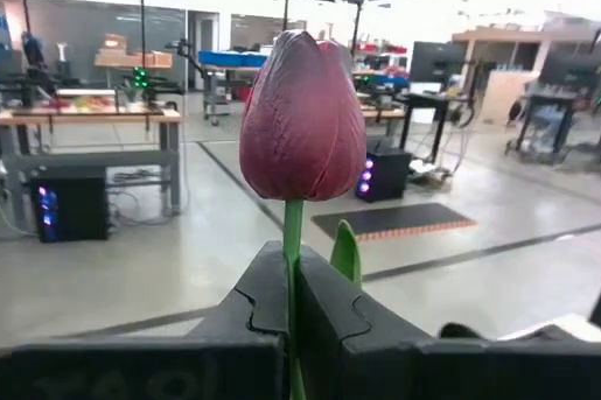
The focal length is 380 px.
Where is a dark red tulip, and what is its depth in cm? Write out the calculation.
Pixel: (302, 147)
Endpoints: (302, 32), (302, 198)
Apparent size = 198 - 32 = 166 px
True size ~ 4.2 cm
Depth = focal length * true size / apparent size = 380 * 4.2 / 166 = 9.6 cm
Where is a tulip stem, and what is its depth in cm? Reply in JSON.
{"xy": [294, 205], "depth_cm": 10.1}
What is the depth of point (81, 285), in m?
2.198
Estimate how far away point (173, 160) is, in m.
3.036
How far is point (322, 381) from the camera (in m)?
0.071
